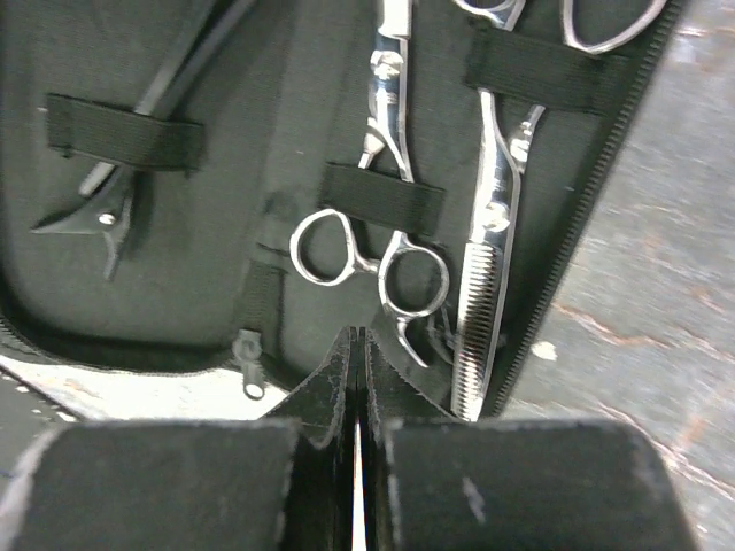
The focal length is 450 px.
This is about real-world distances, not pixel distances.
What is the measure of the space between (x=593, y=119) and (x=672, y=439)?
109 mm

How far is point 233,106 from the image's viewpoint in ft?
0.521

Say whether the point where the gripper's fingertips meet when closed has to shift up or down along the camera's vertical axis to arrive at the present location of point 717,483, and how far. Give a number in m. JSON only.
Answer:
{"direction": "down", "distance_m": 0.049}

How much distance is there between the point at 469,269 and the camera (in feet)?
0.491

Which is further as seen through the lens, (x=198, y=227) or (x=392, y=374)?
(x=198, y=227)

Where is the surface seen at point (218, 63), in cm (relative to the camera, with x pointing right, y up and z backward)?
(-5.1, 7.4, -15.5)

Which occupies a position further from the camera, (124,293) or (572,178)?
(124,293)

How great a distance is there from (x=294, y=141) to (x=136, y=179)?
2.59 inches

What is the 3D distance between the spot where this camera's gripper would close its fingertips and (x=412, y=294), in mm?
26

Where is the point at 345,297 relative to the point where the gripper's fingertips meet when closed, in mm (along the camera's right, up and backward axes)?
(-6, 13, -19)

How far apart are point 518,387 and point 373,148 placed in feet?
0.323

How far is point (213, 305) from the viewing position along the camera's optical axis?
0.186 meters

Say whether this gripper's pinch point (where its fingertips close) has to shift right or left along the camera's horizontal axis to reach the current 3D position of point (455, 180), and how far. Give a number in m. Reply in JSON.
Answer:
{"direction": "right", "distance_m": 0.031}

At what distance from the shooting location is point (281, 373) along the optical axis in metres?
0.184

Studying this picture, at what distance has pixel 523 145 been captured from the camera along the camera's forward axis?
13.9 cm

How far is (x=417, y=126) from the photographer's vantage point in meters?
0.147

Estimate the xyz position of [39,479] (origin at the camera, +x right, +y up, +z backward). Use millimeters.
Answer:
(-23, -15, -32)

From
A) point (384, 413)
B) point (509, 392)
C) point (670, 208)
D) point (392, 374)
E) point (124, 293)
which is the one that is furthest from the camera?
point (124, 293)

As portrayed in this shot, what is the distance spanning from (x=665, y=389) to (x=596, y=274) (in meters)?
0.045

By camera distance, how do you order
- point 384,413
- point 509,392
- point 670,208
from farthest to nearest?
point 509,392 → point 670,208 → point 384,413

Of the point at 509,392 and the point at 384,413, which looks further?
the point at 509,392

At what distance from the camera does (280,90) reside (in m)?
0.154

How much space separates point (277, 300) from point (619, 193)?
0.124 m

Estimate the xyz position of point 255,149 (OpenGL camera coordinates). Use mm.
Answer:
(-40, 46, -161)

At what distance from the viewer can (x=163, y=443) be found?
3.3 centimetres

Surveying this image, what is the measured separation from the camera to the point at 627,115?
13.0 centimetres

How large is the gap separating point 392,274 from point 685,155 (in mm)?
96
